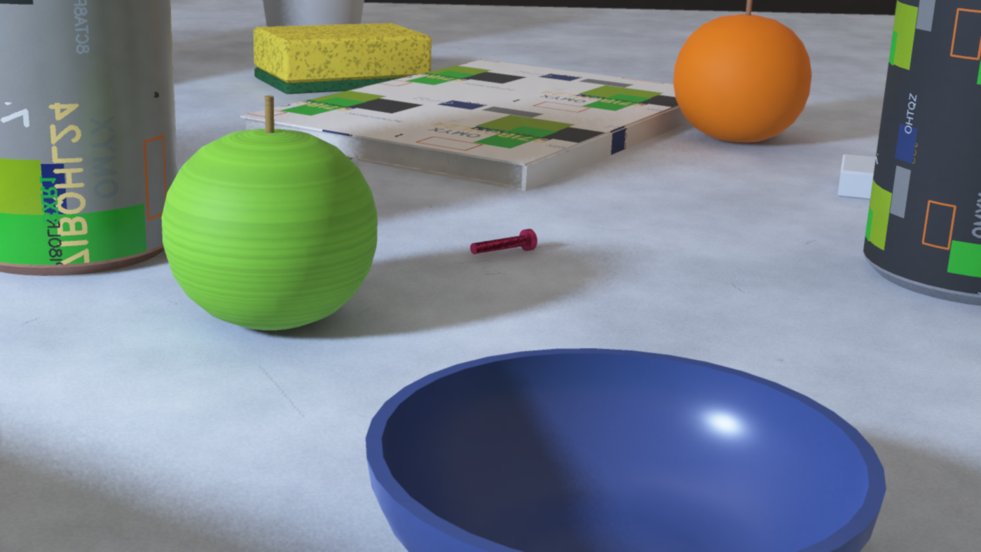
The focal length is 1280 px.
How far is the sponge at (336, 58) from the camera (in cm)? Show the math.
True size ≈ 10.2 cm
Endpoints: (254, 61), (431, 55)
Size in the image = √((431 − 254)² + (61 − 55)²) = 177 px
Depth = focal length × true size / size in the image = 1280 × 10.2 / 177 = 73.8 cm
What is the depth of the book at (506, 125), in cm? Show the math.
True size ≈ 16.5 cm
Endpoints: (307, 100), (640, 142)
Size in the image = √((640 − 307)² + (142 − 100)²) = 336 px
Depth = focal length × true size / size in the image = 1280 × 16.5 / 336 = 62.9 cm
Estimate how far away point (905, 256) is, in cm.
41.9
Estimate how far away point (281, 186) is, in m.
0.34
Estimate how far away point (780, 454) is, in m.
0.27
